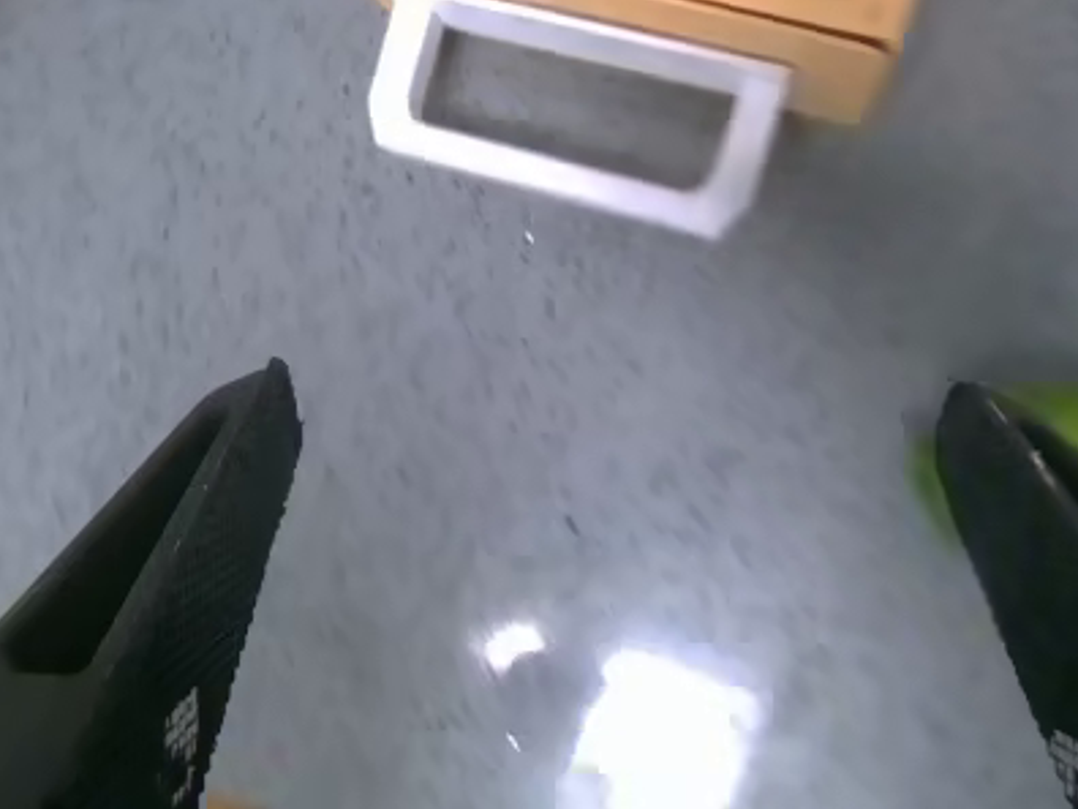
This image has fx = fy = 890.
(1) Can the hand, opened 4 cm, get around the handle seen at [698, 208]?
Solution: No
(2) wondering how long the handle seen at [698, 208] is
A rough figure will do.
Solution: Along its longest axis, the handle seen at [698, 208] measures 15 cm.
